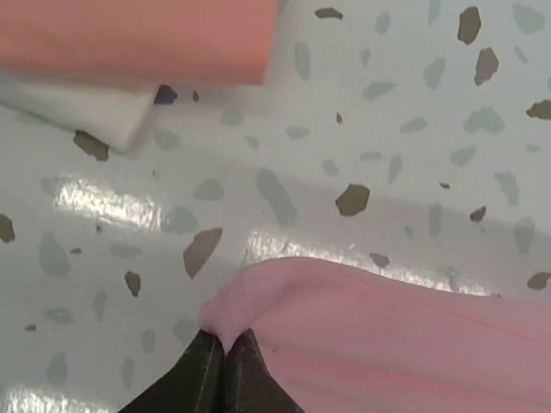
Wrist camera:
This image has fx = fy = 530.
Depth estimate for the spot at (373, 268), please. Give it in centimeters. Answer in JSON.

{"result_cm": 26.7}

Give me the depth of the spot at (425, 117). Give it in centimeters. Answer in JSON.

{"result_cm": 27.8}

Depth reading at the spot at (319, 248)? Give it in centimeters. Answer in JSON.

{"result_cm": 26.3}

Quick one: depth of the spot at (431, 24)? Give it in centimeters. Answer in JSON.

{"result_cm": 28.4}

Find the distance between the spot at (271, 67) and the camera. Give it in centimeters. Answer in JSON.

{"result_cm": 27.0}

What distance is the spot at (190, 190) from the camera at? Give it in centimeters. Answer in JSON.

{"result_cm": 25.8}

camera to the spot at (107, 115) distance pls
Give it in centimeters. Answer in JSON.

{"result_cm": 23.7}

